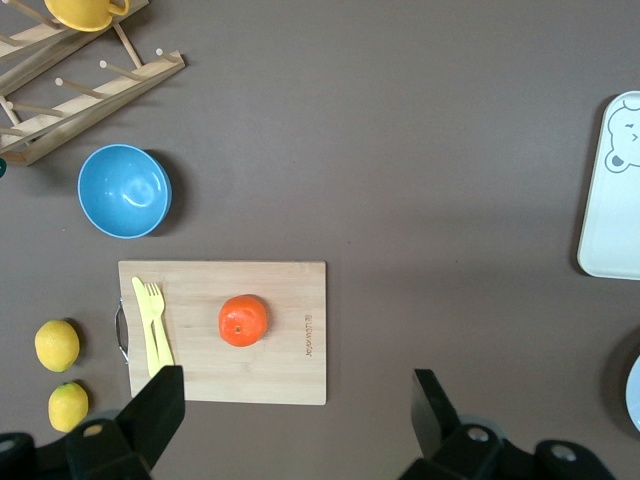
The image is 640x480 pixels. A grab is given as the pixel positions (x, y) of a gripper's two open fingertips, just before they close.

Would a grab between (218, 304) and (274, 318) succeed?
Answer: Yes

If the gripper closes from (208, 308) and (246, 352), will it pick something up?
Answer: No

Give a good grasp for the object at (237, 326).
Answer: [[220, 301], [268, 336]]

